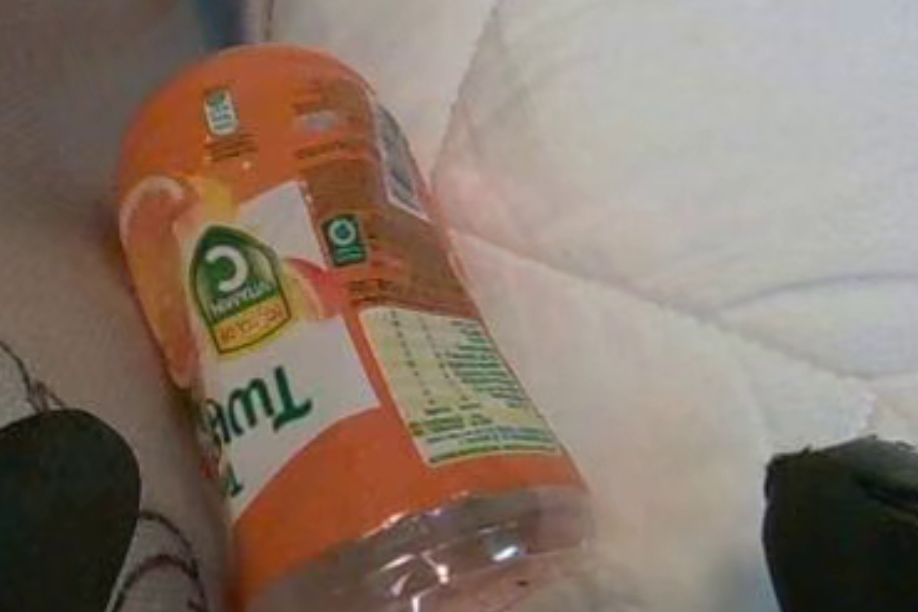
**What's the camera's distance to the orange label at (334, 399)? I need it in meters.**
0.128 m

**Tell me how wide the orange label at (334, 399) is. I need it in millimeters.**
43 mm

